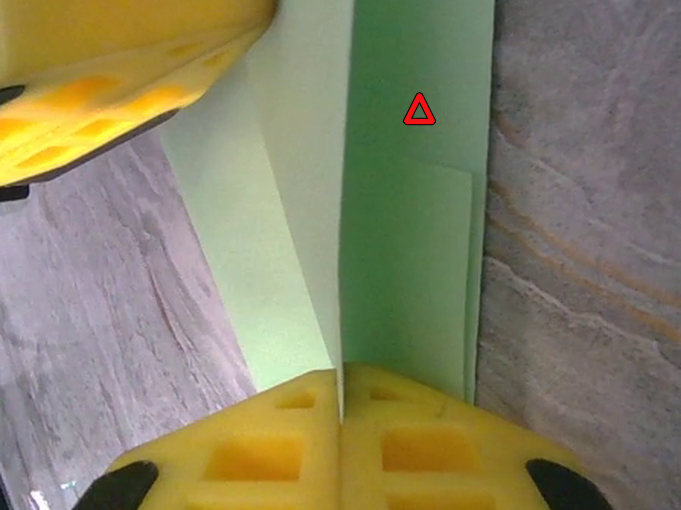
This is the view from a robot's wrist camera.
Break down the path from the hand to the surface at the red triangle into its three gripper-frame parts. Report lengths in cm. Measured from the fingertips in the gripper frame, the surface at the red triangle lies 1.1 centimeters to the right, 4.4 centimeters up and 1.0 centimeters forward.
